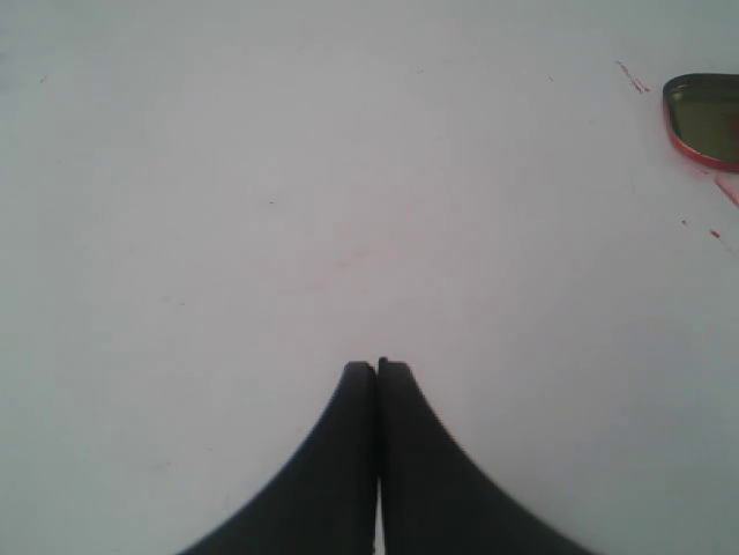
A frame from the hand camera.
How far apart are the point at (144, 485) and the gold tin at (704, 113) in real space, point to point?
38.1 centimetres

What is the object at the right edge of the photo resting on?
The shallow container with a red rim is resting on a pale, plain surface.

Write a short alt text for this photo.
A dark gripper points over a mostly bare pale surface with a few red marks and part of a red-rimmed container at the right edge.

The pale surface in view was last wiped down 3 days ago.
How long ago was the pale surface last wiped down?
3 days ago

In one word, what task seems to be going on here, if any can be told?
Unclear

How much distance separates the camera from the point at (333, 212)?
34.0 centimetres

